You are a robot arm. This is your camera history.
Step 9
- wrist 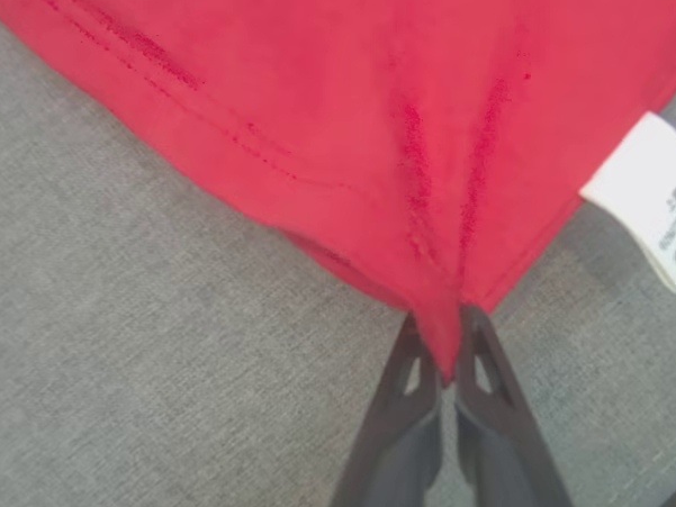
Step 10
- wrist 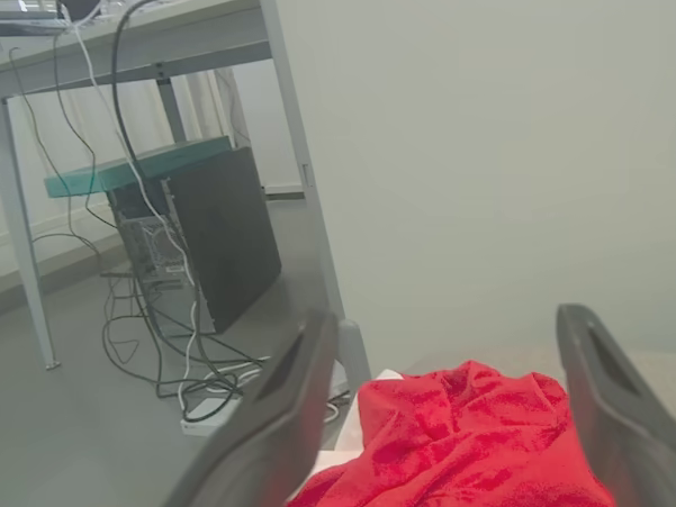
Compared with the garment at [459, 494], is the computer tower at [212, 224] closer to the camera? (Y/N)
N.
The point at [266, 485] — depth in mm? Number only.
75
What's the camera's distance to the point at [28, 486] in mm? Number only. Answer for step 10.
1121
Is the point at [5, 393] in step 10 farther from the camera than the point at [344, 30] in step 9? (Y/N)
Y.
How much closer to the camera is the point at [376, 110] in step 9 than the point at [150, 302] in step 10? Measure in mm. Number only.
1360
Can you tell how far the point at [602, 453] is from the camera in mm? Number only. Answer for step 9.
133
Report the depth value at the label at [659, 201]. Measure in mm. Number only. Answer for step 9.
111
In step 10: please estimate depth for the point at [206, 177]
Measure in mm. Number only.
1539
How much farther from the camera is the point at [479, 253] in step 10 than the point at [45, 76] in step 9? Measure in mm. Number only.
560
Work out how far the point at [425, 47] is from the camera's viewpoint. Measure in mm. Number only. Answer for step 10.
683
